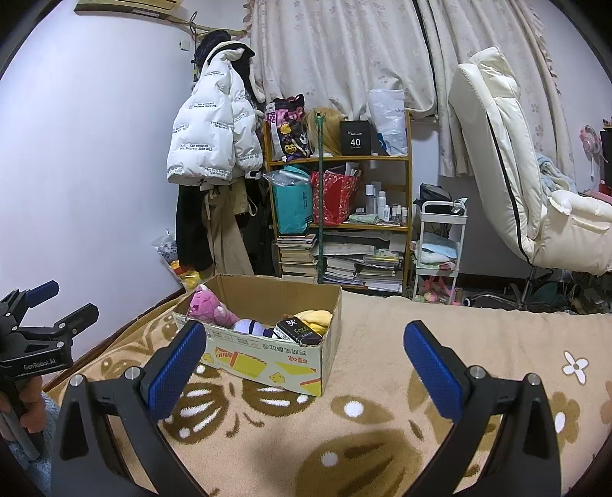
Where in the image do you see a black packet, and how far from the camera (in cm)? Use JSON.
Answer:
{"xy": [297, 329], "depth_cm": 30.6}

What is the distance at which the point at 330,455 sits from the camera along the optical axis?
0.208 meters

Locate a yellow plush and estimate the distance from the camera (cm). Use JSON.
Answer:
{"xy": [316, 317], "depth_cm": 34.2}

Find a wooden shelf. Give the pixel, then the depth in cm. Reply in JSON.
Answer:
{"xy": [363, 158], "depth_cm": 96.4}

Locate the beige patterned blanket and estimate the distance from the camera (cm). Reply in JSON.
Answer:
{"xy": [375, 344], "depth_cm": 39.0}

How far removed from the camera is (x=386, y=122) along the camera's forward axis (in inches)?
34.91

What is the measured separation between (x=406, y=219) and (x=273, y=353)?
96.4cm

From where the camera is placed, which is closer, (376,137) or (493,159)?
(493,159)

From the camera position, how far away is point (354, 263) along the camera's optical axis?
1179 millimetres

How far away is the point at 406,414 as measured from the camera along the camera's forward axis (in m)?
0.246

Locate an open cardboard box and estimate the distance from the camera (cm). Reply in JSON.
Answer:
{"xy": [268, 356], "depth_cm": 28.3}

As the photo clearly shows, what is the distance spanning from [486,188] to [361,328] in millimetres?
808

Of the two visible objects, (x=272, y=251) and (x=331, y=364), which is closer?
(x=331, y=364)

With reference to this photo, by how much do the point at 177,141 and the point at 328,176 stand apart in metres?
0.681

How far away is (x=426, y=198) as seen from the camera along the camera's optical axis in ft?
2.675

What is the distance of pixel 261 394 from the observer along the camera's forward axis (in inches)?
12.10

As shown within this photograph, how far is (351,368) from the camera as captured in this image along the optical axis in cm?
34.4

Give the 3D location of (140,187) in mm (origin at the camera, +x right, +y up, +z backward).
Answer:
(-882, 358, -1011)

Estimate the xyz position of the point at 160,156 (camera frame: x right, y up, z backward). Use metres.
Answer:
(-0.822, 0.557, -1.078)

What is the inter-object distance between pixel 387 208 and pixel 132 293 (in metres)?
1.422

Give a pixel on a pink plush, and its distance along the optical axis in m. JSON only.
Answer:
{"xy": [210, 308], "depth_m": 0.333}

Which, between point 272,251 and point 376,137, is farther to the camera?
point 272,251

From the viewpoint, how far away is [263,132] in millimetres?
1037
